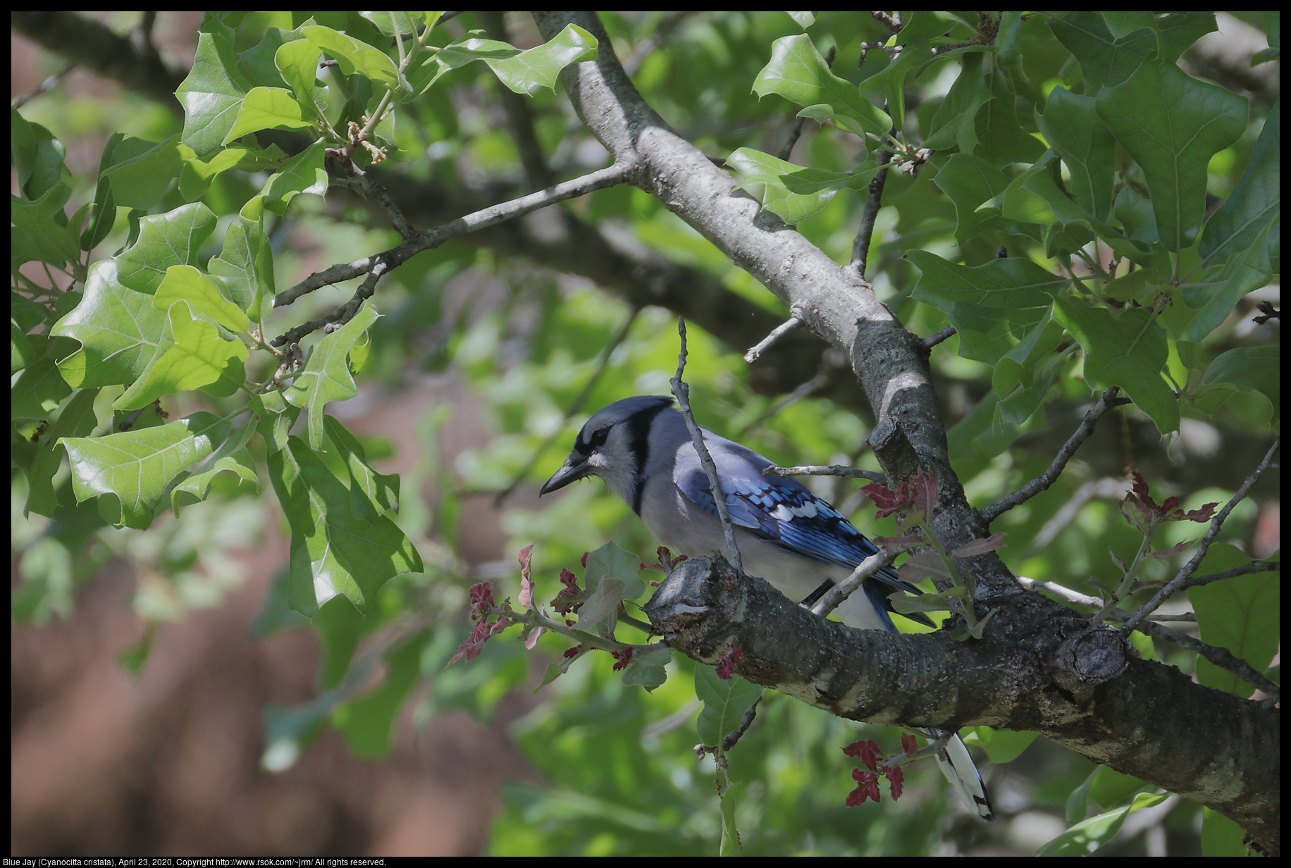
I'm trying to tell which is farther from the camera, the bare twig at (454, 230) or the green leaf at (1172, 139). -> bare twig
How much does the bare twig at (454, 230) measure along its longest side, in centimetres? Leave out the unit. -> 18.1
